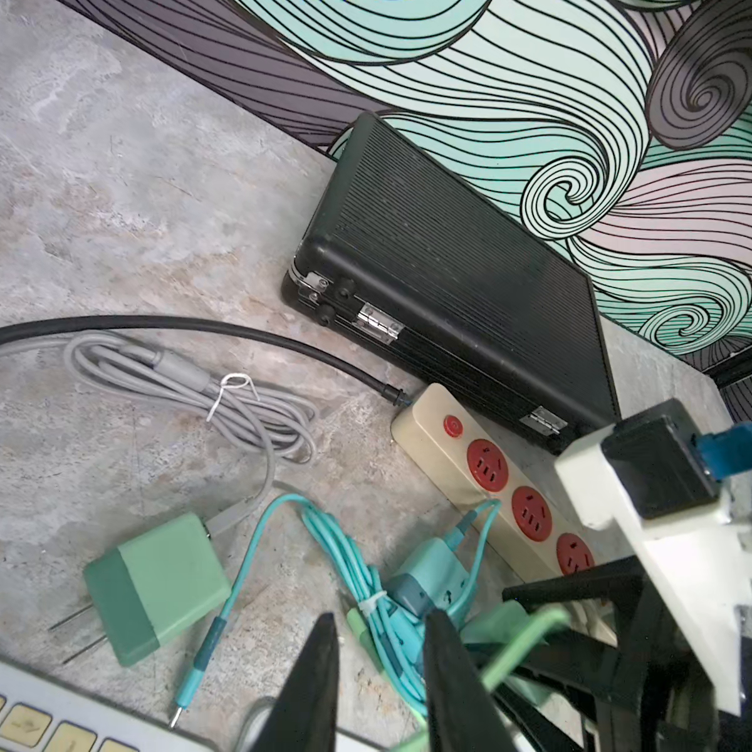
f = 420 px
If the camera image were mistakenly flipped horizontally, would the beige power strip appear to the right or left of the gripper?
left
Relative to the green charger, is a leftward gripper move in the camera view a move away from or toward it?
toward
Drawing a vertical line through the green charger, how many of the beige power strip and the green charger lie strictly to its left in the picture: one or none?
none
